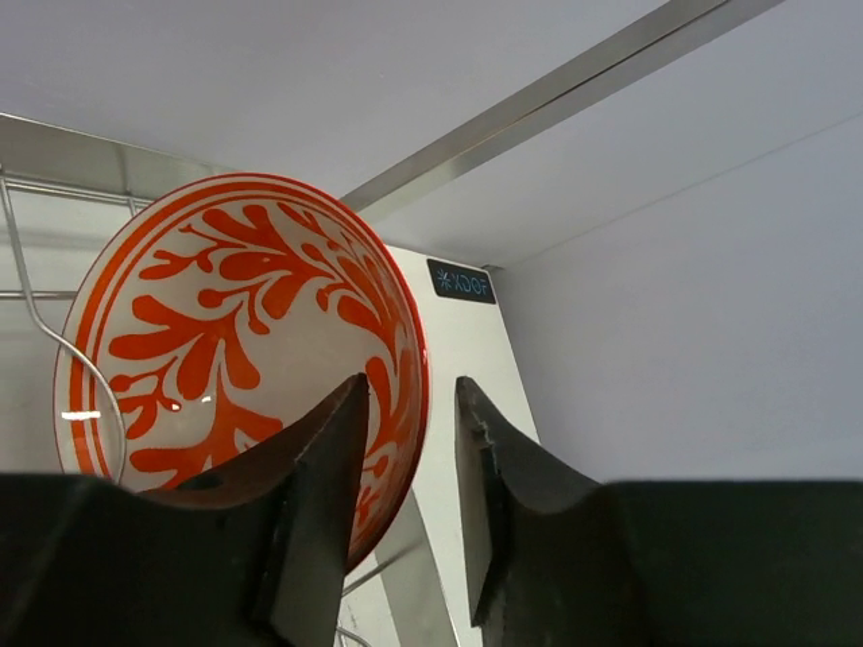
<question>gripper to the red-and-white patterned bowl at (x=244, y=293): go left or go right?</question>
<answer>Left, as far as I can tell.</answer>
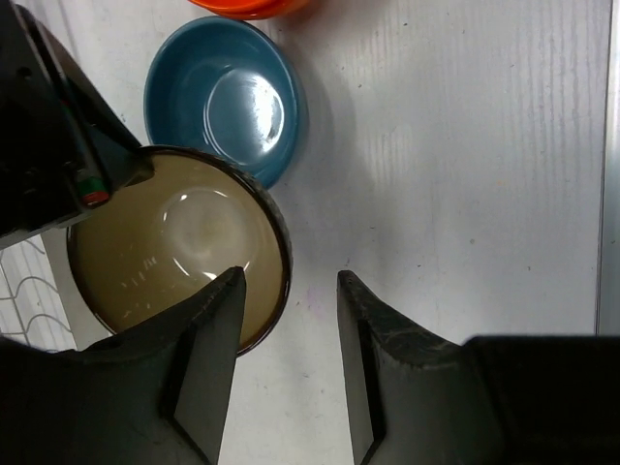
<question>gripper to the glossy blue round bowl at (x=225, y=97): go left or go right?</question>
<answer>Left, as far as I can tell.</answer>
